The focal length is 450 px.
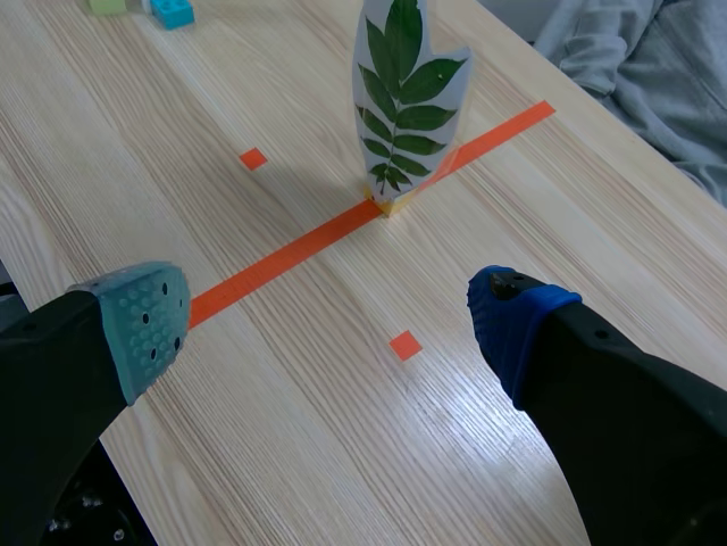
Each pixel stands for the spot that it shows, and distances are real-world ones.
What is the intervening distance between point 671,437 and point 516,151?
1.453 ft

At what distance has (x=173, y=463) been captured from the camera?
0.287 m

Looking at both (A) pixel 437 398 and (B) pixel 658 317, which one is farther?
(B) pixel 658 317

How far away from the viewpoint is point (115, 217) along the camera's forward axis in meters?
0.359

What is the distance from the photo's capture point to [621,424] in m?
0.075

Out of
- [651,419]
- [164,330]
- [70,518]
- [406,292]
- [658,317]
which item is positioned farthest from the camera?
[658,317]

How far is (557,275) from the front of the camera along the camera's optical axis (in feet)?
1.325

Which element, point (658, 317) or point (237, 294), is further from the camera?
point (658, 317)

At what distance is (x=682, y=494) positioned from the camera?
63mm

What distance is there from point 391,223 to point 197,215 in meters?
0.167

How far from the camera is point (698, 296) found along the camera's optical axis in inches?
16.48

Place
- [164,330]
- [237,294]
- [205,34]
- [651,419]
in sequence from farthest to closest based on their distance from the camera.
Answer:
1. [205,34]
2. [237,294]
3. [164,330]
4. [651,419]

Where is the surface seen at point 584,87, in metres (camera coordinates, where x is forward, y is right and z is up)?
(0.666, 0.325, 0.279)

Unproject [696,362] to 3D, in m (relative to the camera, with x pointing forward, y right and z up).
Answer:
(0.386, 0.288, -0.080)

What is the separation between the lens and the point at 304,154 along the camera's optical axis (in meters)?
0.420

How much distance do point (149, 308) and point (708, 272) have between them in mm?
508

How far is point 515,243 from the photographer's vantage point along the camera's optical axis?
413 mm

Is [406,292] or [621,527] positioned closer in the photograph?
[621,527]

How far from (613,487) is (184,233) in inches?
13.86

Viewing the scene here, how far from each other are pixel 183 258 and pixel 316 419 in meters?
0.164

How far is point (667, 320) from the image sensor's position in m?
0.401

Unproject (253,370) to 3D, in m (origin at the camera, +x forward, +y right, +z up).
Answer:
(0.322, -0.084, -0.072)
